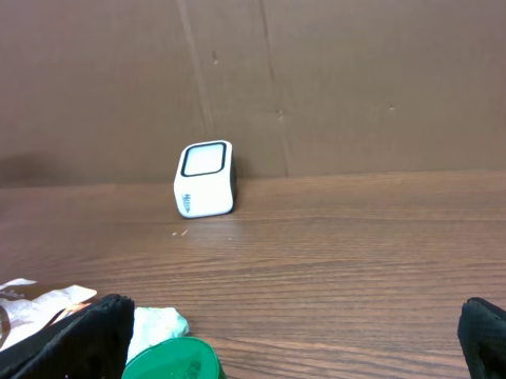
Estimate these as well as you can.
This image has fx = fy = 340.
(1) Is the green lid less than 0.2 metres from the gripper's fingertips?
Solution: Yep.
